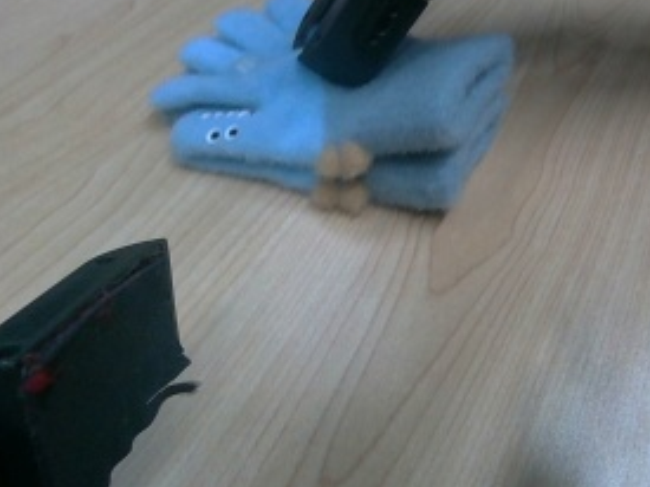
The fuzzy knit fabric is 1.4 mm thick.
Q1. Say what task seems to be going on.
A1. Picking up or handling gloves

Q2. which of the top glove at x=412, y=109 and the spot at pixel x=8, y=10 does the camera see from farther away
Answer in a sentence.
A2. The spot at pixel x=8, y=10 is farther.

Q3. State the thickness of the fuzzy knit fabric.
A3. 1.4 mm

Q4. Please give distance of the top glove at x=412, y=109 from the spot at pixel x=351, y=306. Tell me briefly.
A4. Best guess: 2.4 inches.

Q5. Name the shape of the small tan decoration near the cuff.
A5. Like a bow or flower

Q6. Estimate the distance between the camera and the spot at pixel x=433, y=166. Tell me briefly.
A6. Looks like 6.1 inches.

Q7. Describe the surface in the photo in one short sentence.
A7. It is a light, wood-grain surface.

